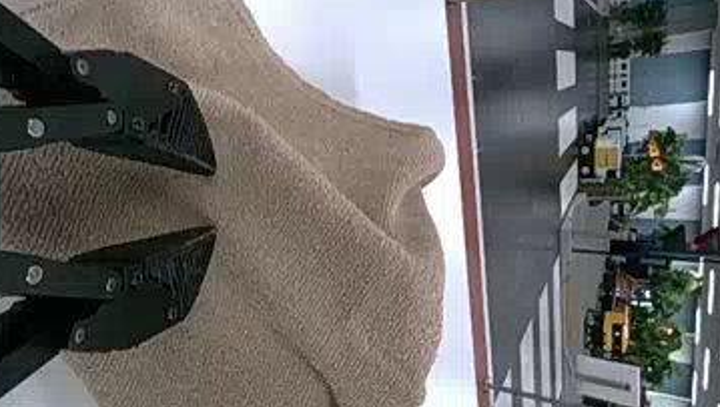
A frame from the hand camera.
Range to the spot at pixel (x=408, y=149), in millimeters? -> Approximately 242 millimeters.
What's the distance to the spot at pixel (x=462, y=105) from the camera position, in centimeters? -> It's roughly 290.3 centimeters from the lens.
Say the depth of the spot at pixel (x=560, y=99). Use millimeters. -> Roughly 6324 millimeters from the viewpoint.
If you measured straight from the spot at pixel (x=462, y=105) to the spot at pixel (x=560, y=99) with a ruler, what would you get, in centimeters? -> Estimated: 419.3 centimeters.
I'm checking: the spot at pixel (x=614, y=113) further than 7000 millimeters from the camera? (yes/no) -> yes
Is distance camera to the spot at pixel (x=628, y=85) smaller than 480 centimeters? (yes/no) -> no
